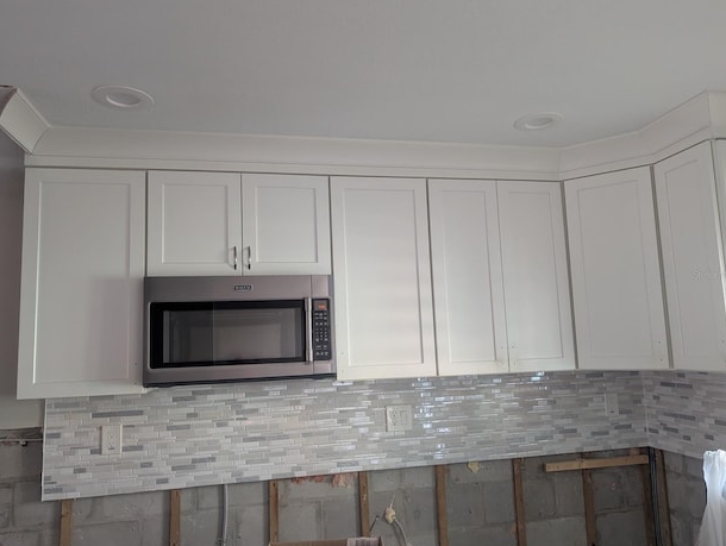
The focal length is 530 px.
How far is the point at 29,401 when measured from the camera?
2.06m

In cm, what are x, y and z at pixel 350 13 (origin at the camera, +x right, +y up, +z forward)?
(-3, 63, 129)

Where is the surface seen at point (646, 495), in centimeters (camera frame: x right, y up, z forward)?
(130, -102, 245)

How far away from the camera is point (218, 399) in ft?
7.10

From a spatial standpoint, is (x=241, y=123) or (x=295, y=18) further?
(x=241, y=123)

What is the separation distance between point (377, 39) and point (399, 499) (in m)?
1.79

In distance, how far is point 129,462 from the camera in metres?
2.07

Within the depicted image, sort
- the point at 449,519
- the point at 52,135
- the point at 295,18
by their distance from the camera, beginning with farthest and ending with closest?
the point at 449,519, the point at 52,135, the point at 295,18

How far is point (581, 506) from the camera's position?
94.7 inches

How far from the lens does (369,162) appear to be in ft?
6.99

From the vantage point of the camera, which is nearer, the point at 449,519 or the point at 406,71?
the point at 406,71

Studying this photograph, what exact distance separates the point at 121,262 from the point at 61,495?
93cm

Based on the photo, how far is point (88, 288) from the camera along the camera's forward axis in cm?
188

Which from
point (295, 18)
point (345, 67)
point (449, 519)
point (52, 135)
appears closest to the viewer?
point (295, 18)

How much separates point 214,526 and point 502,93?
6.36 feet

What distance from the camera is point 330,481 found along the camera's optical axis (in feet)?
7.27

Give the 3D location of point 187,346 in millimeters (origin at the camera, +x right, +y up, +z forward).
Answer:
(-615, -258, 1857)

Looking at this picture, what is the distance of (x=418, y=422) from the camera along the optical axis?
2.31 meters

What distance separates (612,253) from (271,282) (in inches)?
53.8

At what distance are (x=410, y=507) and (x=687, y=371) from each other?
1259mm

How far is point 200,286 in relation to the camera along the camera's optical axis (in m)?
1.89

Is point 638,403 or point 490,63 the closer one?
point 490,63

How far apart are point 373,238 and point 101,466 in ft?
4.52
